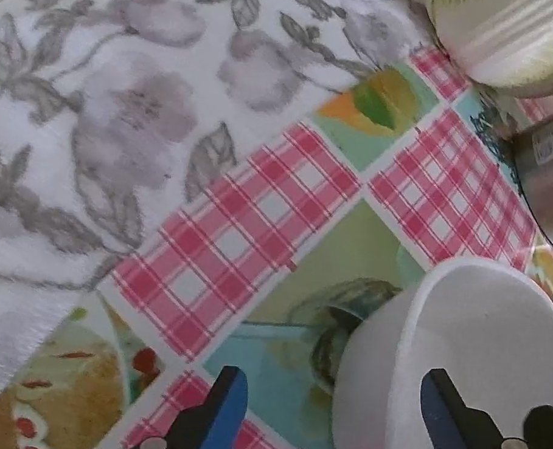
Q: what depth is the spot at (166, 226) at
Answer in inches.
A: 6.1 inches.
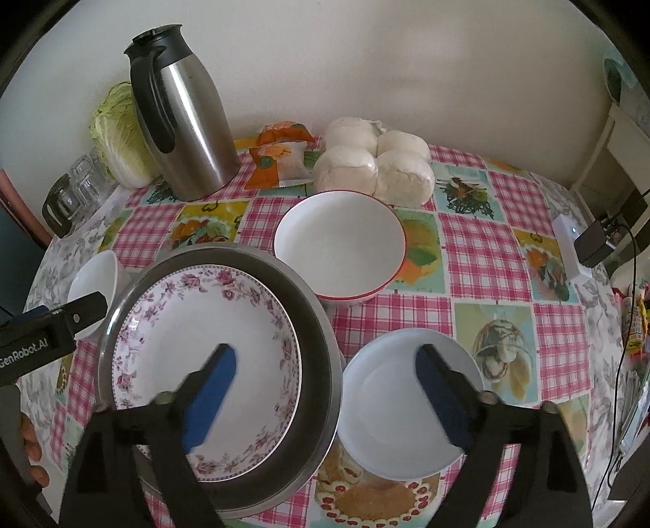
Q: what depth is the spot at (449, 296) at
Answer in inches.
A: 9.7 inches.
